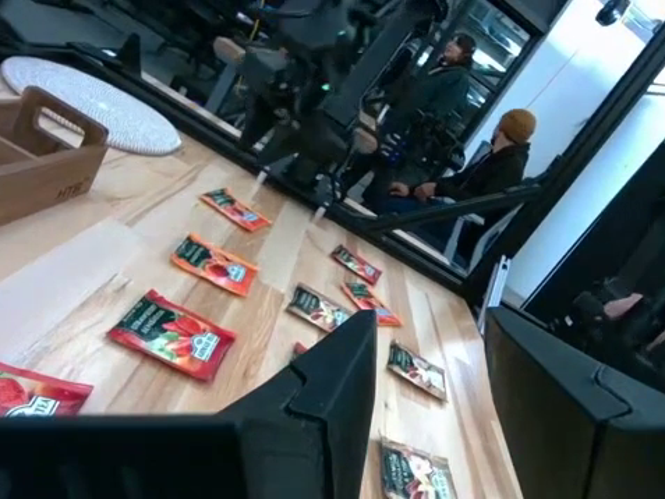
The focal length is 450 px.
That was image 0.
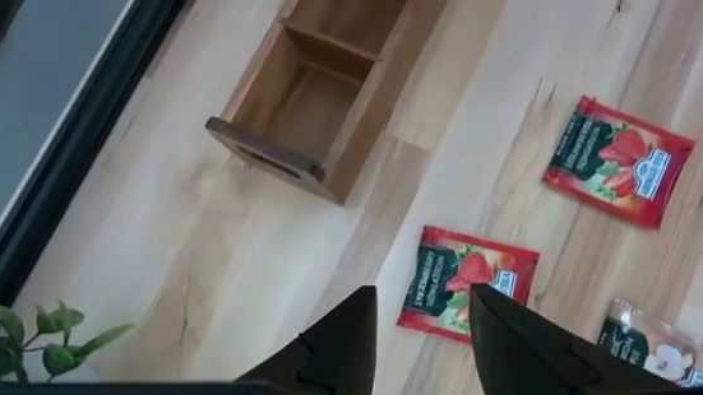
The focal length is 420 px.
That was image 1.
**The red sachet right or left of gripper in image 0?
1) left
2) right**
1)

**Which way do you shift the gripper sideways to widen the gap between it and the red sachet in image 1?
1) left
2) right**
1)

